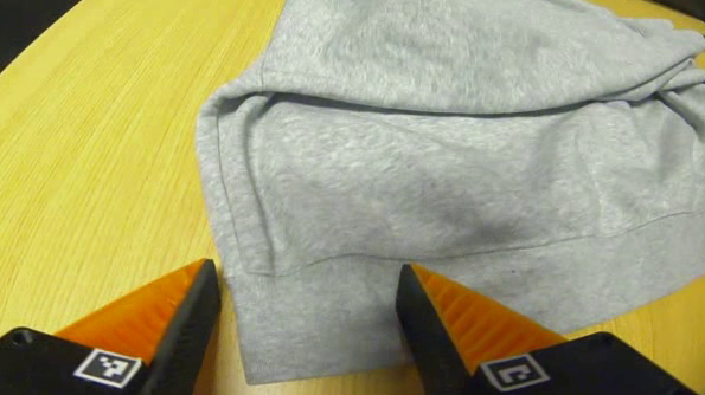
How far is point column 217, row 266 from where the picture was taken?
a) 160 mm
b) 255 mm
c) 100 mm
d) 63 mm
Answer: a)
How far off is the crumpled grey fabric garment @ column 467, row 161 from point column 456, row 104?
a) 43 mm
b) 68 mm
Answer: a)
Give the depth of the crumpled grey fabric garment @ column 467, row 161 relative to the camera.
a) 398 mm
b) 191 mm
c) 831 mm
Answer: b)
Tell me the distance between point column 544, row 309 and point column 555, row 282. Give it in mm.
Answer: 16 mm.
